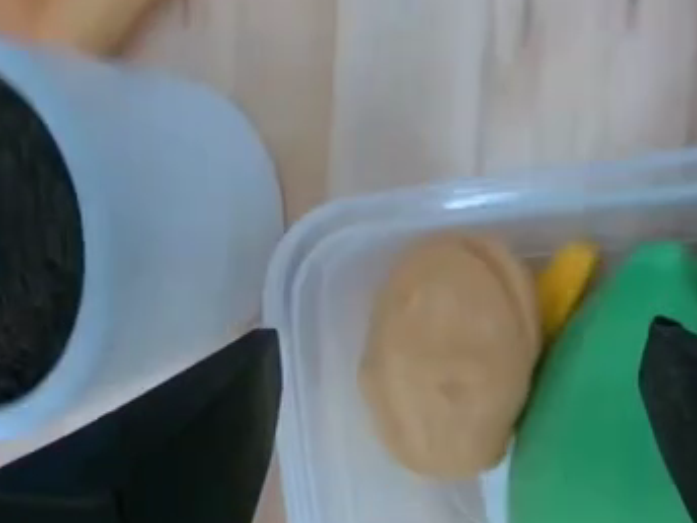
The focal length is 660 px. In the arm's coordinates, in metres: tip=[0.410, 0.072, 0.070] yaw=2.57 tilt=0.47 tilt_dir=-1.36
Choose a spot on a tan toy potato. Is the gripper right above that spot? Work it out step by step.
Tan toy potato: at (454, 341)
Where the gripper would land: (498, 324)
Error right in the picture: about -0.009 m
Error up in the picture: about -0.004 m
Picture right, in the arm's axes = (cos(yaw), sin(yaw)) = (cos(2.57), sin(2.57)) = (-0.841, 0.541)
Picture up, in the arm's axes = (-sin(yaw), cos(yaw)) = (-0.541, -0.841)
Move = error right * picture right + error up * picture up = -0.009 * (-0.841, 0.541) + (-0.004) * (-0.541, -0.841) = (0.010, -0.002) m
Goal = tip + move = (0.410, 0.072) + (0.010, -0.002) = (0.420, 0.070) m
Distance to move = sqrt(0.010^2 + (-0.002)^2) = 0.010 m
Lined up (within 0.02 m)? 0.010 < 0.02, so yes
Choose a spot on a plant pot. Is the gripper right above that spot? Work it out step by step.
Plant pot: at (161, 151)
Where the gripper would land: (498, 324)
Error right in the picture: about -0.077 m
Error up in the picture: about 0.040 m
Picture right, in the arm's axes = (cos(yaw), sin(yaw)) = (cos(2.57), sin(2.57)) = (-0.841, 0.541)
Picture up, in the arm's axes = (-sin(yaw), cos(yaw)) = (-0.541, -0.841)
Move = error right * picture right + error up * picture up = -0.077 * (-0.841, 0.541) + 0.040 * (-0.541, -0.841) = (0.043, -0.075) m
Goal = tip + move = (0.410, 0.072) + (0.043, -0.075) = (0.453, -0.003) m
Distance to move = sqrt(0.043^2 + (-0.075)^2) = 0.086 m
Lined up (within 0.02 m)? 0.086 >= 0.02, so no
